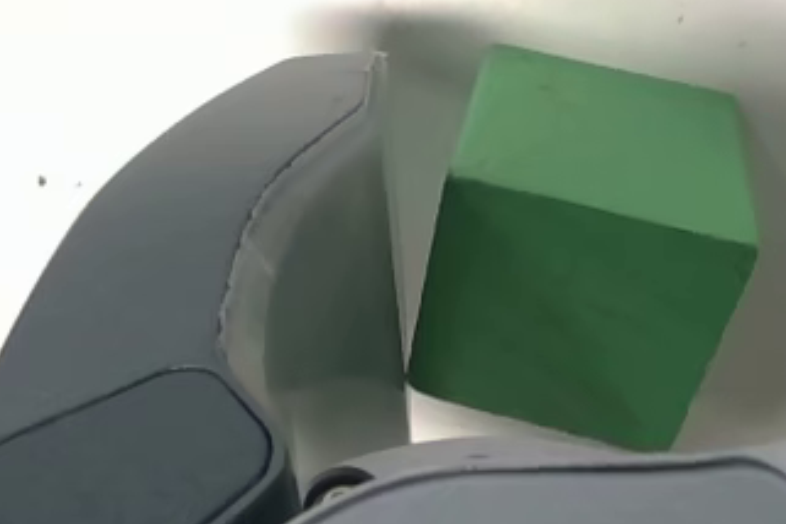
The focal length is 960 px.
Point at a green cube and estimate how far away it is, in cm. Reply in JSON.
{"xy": [596, 224], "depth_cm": 11.9}
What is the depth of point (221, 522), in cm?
6.5
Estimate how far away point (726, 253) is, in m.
0.12
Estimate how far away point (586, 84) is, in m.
0.14
